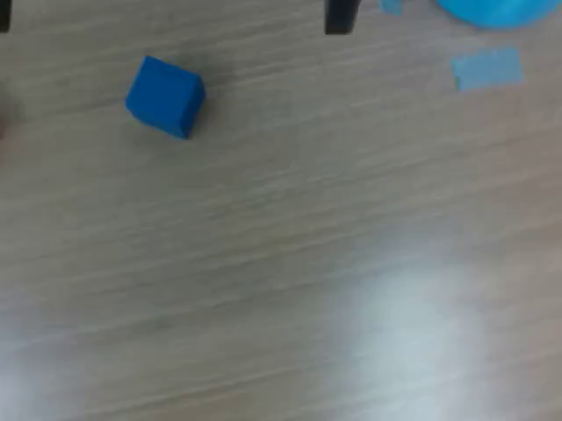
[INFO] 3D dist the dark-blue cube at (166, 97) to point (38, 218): 0.086 m
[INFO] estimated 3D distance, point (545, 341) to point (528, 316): 0.014 m
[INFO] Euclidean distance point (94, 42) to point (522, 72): 0.209 m
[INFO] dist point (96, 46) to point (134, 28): 0.021 m
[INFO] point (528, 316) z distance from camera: 0.256 m
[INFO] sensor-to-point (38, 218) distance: 0.255 m
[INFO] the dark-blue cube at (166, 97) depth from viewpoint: 0.235 m
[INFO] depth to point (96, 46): 0.263 m
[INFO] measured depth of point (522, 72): 0.266 m
